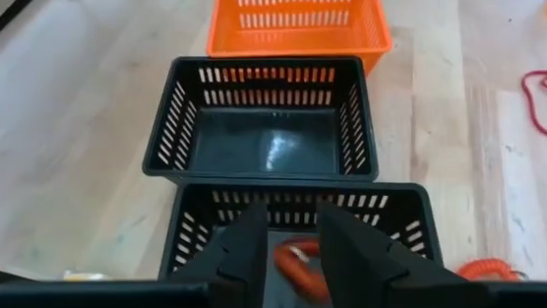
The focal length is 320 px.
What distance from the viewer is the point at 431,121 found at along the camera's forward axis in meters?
0.29

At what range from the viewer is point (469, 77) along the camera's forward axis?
31.4 cm

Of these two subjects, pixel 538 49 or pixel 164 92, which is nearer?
pixel 164 92

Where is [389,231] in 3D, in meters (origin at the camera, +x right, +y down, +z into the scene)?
(0.078, 0.052, 0.217)

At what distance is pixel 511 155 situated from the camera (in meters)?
0.27

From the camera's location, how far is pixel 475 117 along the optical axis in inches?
11.36

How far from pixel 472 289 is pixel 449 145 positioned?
26.8 centimetres

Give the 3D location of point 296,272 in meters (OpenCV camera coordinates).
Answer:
(0.015, 0.077, 0.208)

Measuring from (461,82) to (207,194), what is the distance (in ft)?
0.86

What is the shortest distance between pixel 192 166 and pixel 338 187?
131 millimetres

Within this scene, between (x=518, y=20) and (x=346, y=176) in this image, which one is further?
(x=518, y=20)

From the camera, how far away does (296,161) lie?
0.884ft

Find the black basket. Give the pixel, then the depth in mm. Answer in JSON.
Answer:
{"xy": [298, 233], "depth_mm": 236}

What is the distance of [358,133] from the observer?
0.772 feet

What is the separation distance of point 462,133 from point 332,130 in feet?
0.37

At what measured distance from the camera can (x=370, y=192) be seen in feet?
0.65

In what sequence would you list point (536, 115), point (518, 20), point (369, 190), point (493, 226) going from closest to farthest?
point (369, 190)
point (493, 226)
point (536, 115)
point (518, 20)

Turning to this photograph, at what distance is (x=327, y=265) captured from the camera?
93mm
